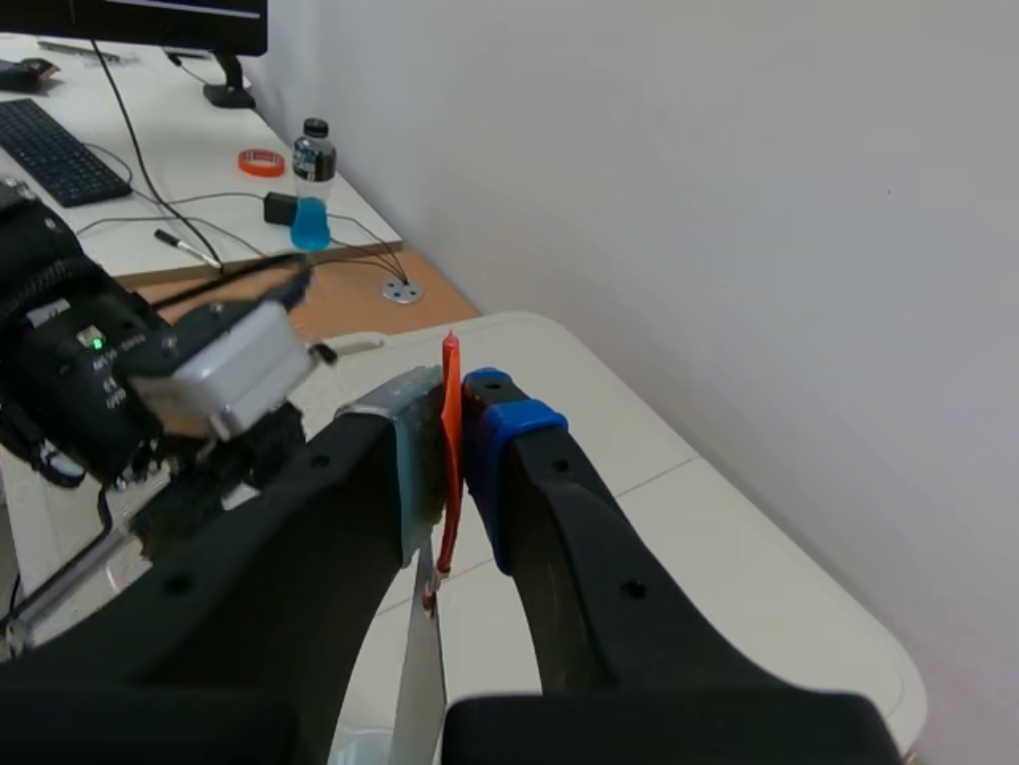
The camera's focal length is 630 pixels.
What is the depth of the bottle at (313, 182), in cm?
108.5
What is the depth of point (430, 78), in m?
1.047
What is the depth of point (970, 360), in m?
0.549
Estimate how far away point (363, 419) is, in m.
0.101
